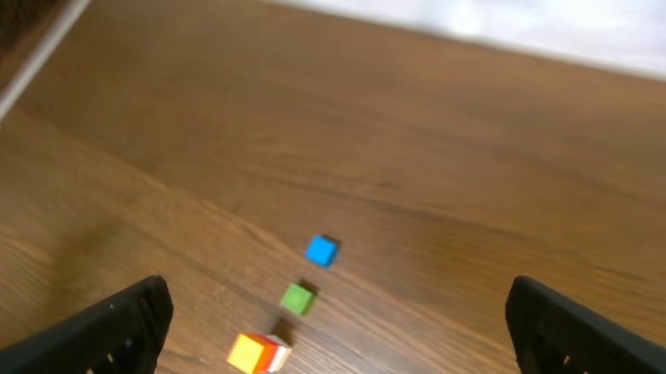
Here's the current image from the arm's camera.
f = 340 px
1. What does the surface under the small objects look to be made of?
Wood, or something wood-look
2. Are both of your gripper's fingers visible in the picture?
Yes, both are
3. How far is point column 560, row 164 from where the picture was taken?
0.402 metres, roughly.
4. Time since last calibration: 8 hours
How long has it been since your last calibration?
8 hours
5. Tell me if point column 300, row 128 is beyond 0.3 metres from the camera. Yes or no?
Yes
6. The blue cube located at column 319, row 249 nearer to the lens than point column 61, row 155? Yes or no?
Yes
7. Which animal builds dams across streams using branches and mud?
The beaver
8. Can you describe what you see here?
A few small, brightly coloured cubes sit on a brown wood-grained surface, with two black gripper fingers at the lower left and right.
